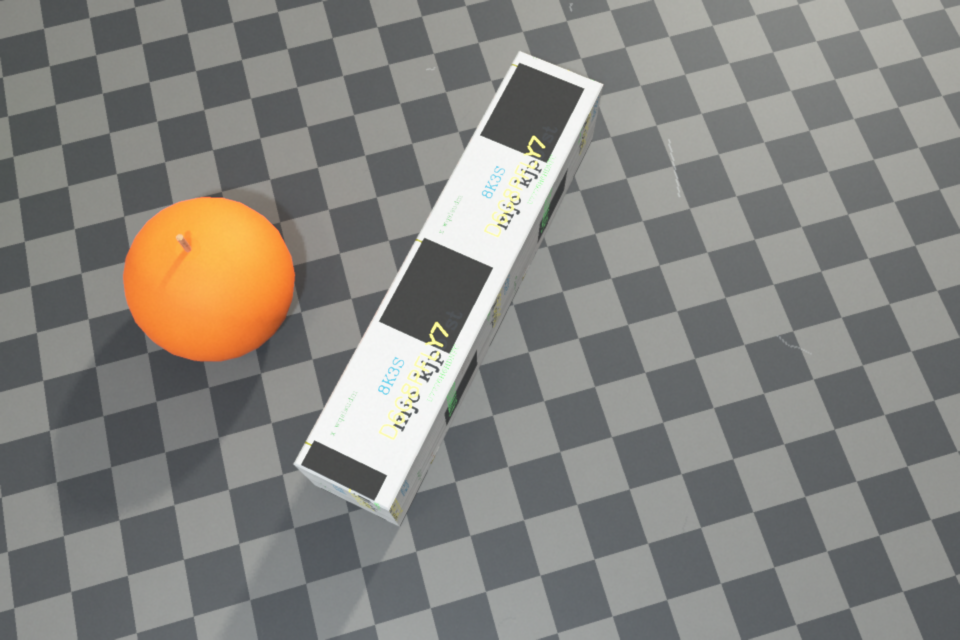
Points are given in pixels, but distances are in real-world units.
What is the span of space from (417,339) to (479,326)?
2.3 centimetres

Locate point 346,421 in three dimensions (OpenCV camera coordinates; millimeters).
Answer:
(-47, 36, 330)

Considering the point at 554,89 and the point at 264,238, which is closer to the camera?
the point at 264,238

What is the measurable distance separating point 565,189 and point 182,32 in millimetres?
198

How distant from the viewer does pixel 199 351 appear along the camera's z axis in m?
0.350

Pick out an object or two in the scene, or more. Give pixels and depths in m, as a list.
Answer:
- box (452,292): 0.346 m

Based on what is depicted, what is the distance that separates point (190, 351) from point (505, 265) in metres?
0.122

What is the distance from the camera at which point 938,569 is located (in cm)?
35.6

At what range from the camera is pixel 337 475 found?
1.063ft

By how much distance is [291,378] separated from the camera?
1.258ft

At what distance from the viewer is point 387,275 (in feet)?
1.307

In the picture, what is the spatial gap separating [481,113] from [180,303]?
0.165 m

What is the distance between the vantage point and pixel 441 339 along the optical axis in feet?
1.116

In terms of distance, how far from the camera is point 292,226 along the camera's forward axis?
16.00 inches

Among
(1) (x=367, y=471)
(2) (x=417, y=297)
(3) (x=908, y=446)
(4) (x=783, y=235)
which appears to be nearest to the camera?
(1) (x=367, y=471)

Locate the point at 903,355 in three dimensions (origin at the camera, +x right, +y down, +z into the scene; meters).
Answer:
(0.175, 0.015, 0.385)

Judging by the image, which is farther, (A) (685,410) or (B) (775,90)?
(B) (775,90)

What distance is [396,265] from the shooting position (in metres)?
0.400
